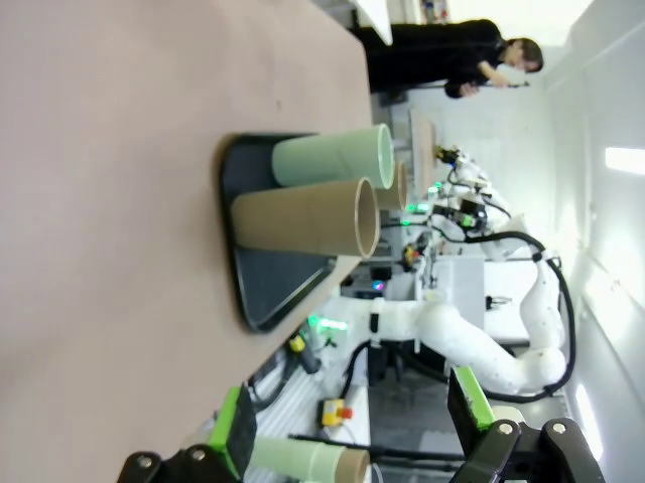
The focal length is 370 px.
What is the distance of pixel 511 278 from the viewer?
3.285 m

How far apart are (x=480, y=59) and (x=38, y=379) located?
2.038 metres

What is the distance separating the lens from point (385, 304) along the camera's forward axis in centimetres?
99.6

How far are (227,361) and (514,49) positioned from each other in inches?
77.22

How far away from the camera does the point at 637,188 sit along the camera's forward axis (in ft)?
7.663

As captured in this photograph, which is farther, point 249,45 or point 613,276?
point 613,276

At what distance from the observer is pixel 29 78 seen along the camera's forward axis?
18.2cm

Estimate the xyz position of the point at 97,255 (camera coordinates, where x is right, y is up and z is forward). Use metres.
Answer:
(-0.180, -0.006, 0.257)

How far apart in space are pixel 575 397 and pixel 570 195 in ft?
8.040

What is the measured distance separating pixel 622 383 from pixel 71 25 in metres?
3.844

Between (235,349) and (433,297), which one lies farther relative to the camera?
(433,297)

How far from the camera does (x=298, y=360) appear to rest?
888 mm

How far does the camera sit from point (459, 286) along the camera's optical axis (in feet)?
7.874

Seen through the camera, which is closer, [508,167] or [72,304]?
[72,304]

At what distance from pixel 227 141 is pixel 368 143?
173mm

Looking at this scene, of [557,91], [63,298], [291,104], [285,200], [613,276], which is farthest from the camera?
[557,91]

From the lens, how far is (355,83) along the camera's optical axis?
0.895m

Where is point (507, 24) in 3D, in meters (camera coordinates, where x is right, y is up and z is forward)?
(2.338, 2.810, 3.594)

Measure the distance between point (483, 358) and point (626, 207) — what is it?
3.010 meters

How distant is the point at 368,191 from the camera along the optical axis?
0.413 metres

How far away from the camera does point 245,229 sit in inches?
16.23

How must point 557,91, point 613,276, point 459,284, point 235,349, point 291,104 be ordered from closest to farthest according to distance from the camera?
1. point 235,349
2. point 291,104
3. point 459,284
4. point 613,276
5. point 557,91

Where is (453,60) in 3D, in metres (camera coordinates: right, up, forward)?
(0.682, 0.972, 1.655)
